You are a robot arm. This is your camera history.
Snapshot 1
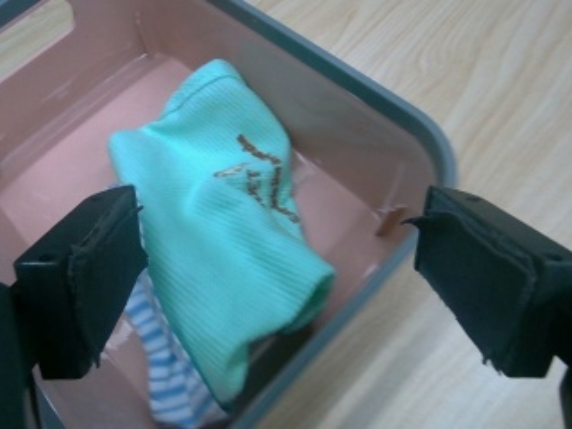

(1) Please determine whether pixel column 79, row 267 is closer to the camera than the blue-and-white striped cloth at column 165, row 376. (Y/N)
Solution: Y
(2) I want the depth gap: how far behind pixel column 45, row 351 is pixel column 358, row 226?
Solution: approximately 0.180 metres
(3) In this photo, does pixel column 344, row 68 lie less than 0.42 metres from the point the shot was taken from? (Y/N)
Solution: Y
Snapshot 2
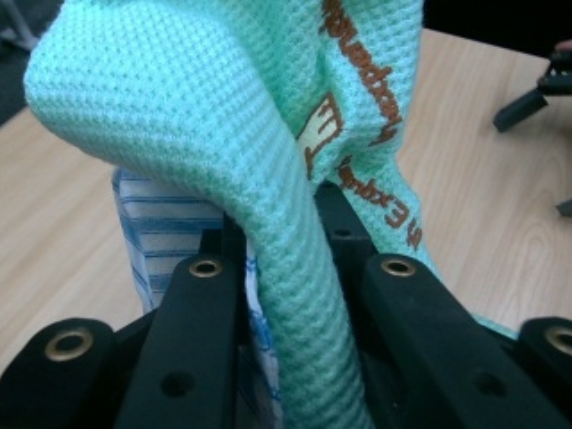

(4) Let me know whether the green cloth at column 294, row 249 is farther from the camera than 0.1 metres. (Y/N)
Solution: N
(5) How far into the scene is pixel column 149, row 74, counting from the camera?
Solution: approximately 0.069 metres
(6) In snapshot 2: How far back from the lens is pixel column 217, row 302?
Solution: approximately 0.067 metres
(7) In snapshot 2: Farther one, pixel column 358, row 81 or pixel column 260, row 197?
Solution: pixel column 358, row 81
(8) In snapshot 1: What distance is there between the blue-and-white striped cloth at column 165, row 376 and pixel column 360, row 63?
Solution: approximately 0.255 metres
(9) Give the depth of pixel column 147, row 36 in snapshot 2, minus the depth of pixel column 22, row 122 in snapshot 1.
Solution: -0.191 metres
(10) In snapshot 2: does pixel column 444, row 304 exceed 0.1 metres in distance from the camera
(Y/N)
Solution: N
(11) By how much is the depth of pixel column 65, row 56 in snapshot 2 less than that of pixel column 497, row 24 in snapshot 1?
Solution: 0.242 metres
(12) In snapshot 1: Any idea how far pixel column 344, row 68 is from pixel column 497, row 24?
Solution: approximately 0.196 metres
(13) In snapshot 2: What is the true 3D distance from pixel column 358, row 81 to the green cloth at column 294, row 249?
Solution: approximately 0.047 metres
